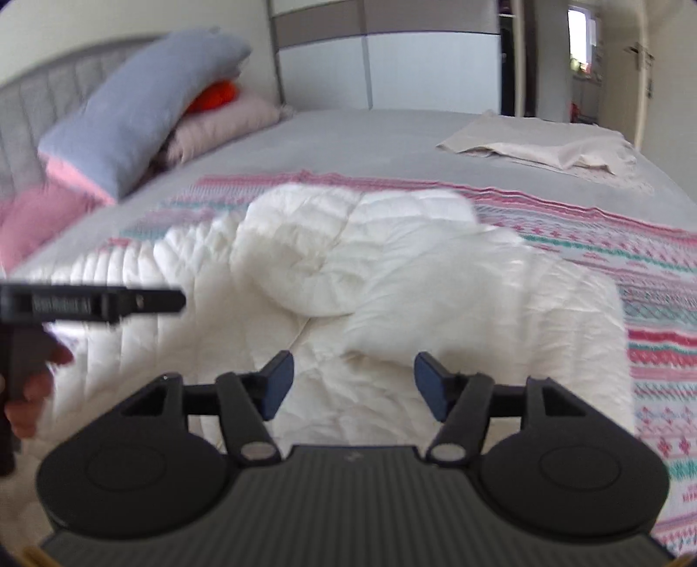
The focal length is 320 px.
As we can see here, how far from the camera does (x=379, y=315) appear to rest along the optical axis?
0.780 feet

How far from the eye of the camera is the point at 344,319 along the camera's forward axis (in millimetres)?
267

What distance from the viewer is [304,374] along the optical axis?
21.9cm

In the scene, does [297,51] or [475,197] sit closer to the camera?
[475,197]

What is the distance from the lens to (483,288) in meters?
0.245

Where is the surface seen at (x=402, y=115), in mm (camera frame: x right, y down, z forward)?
(196, -645, 1138)

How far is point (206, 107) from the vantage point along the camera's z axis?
976 millimetres

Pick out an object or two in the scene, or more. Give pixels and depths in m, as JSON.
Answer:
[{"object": "white wardrobe", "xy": [392, 57], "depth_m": 1.706}, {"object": "white quilted jacket", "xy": [392, 284], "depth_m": 0.257}, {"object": "beige cloth", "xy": [545, 148], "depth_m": 0.614}, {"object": "grey sheet", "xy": [370, 144], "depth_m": 0.793}]

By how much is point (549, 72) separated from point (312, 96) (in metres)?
2.653

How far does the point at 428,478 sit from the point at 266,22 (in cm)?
270.7

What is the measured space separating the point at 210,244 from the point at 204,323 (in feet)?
0.473

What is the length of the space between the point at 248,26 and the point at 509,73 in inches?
69.89

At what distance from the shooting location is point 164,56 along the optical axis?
0.765 metres

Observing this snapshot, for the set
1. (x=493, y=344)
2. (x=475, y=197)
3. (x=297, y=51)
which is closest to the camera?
(x=493, y=344)

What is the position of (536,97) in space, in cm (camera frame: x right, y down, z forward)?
(203.2, -201.6, 271.7)

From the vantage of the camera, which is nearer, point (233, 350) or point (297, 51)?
point (233, 350)

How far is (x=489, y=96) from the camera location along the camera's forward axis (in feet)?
5.318

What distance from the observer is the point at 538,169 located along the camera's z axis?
58.7 centimetres
